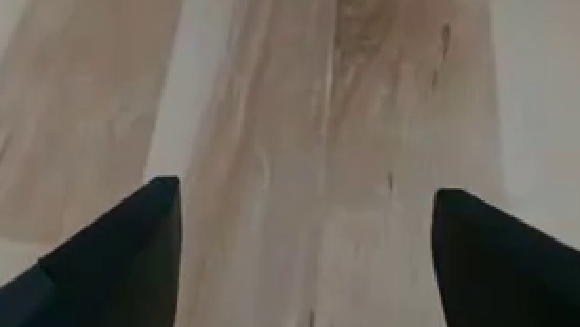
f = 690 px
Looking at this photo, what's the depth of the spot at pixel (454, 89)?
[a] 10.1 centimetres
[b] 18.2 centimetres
[b]
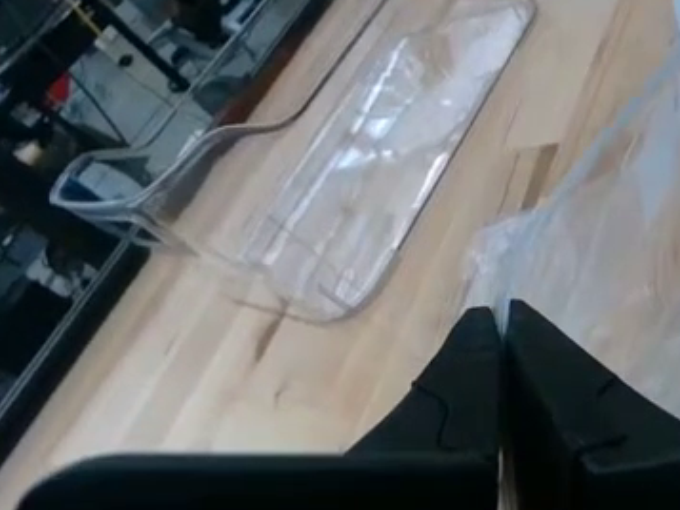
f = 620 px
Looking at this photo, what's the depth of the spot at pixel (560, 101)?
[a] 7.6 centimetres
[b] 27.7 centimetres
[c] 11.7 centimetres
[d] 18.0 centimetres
[b]
